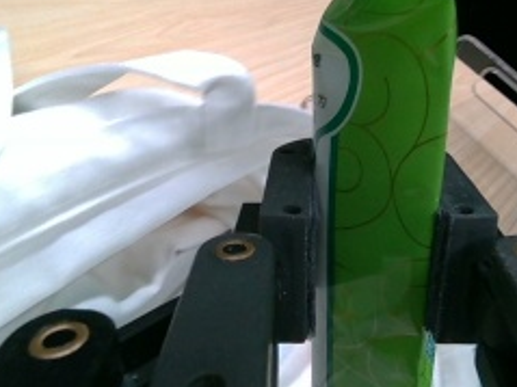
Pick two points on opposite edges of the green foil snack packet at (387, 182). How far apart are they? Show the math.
Actual size: about 2.2 cm
Edge pixels: (316, 182), (440, 182)
Size in pixels = 440 - 316 = 124 px
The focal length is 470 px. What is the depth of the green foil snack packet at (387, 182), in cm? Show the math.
Distance = focal length * actual size / size in pixels = 470 * 2.2 / 124 = 8.3 cm
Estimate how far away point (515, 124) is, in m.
0.521
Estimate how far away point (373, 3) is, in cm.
7.6
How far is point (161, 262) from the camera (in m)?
0.239
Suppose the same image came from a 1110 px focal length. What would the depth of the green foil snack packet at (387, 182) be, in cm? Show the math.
Distance = focal length * actual size / size in pixels = 1110 * 2.2 / 124 = 19.7 cm
